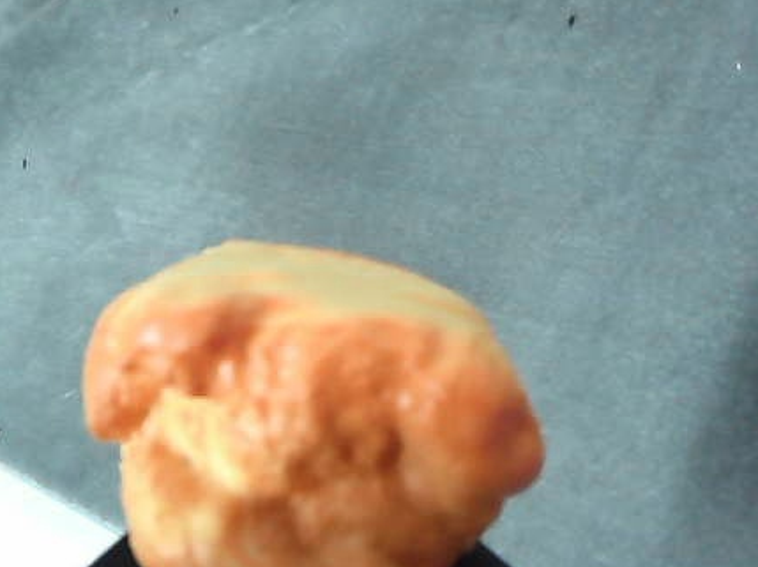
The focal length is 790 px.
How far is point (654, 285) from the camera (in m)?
0.268
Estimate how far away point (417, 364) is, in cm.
8.0
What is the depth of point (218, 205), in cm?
38.0
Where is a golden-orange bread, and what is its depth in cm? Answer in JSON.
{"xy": [322, 419], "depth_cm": 7.7}
